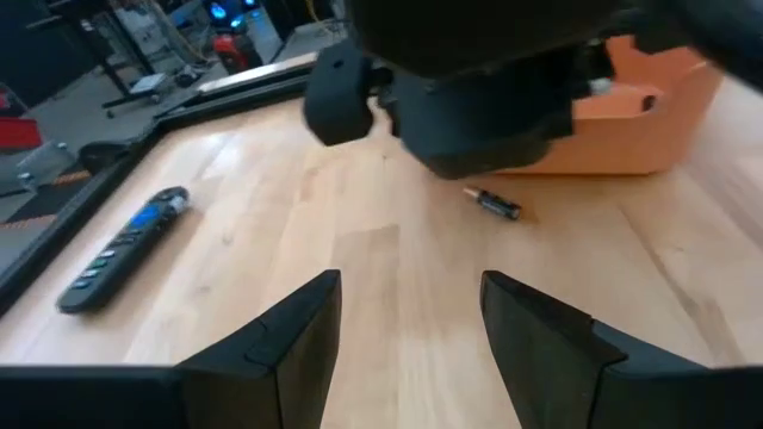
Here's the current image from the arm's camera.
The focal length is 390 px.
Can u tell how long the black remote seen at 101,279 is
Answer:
Roughly 13.5 cm.
